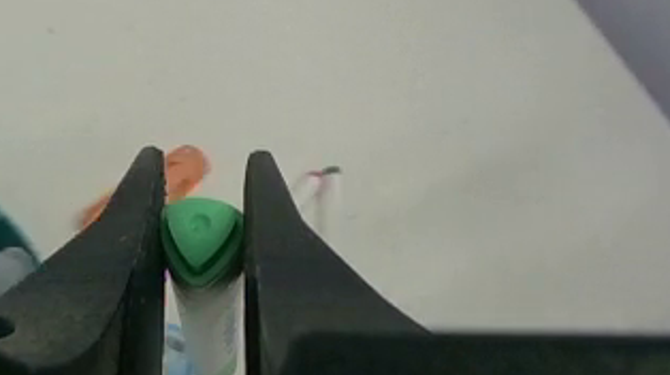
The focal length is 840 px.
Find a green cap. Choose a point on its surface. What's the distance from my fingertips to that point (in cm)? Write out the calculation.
Where the fingertips would meet: pixel (203, 211), depth ≈ 14.8 cm
Green cap: pixel (201, 229), depth ≈ 11.5 cm
Forward = object depth − fingertip depth = 11.5 − 14.8 = -3.3 cm
Right of the fingertips ≈ 0.1 cm
Down from the fingertips ≈ -0.3 cm
Total distance = √(forward² + right² + down²) = √((-3.3)² + 0.1² + (-0.3)²) = 3.3 cm
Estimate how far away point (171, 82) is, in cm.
49.9
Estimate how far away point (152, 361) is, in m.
0.102
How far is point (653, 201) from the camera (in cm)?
66.5
